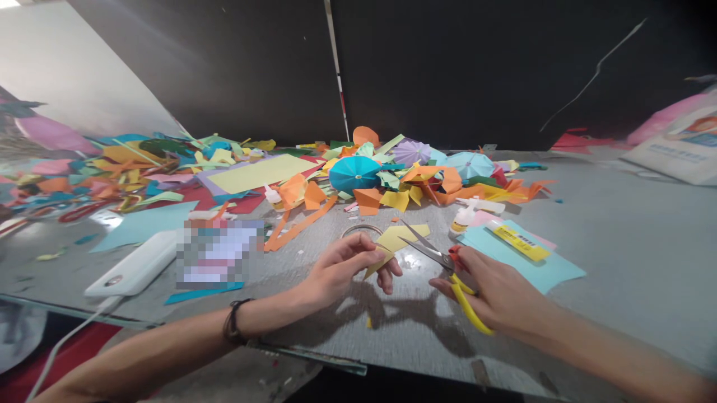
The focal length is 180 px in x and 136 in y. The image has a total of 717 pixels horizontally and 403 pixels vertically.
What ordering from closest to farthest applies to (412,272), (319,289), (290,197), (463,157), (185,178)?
(319,289)
(412,272)
(290,197)
(463,157)
(185,178)

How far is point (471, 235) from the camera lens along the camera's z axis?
35.9 cm

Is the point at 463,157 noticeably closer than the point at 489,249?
No

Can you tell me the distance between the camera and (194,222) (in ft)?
1.33

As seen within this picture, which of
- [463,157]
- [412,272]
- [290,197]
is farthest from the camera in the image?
[463,157]

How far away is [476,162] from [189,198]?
82.9 centimetres

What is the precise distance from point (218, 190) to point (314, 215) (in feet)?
1.13

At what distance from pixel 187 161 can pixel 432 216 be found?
856mm

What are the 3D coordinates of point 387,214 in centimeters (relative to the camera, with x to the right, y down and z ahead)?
(4.8, 4.7, 42.2)

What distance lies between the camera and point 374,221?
0.41 meters

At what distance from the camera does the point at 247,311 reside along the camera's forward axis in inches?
7.94

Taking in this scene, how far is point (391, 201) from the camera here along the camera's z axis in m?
0.44

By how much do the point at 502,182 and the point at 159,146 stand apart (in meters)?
1.20

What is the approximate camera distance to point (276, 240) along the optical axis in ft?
1.21

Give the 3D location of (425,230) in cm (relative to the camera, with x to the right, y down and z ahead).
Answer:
(11.9, 8.6, 36.9)

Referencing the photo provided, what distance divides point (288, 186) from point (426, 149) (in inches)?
17.11

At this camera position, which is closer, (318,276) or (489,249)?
(318,276)

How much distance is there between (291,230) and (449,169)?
41.6 cm

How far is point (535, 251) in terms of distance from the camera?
1.013 ft

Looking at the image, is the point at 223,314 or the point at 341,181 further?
the point at 341,181

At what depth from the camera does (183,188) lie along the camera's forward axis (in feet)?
1.83

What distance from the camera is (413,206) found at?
1.448 ft

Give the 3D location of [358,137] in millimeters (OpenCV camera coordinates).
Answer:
(-32, -310, 687)
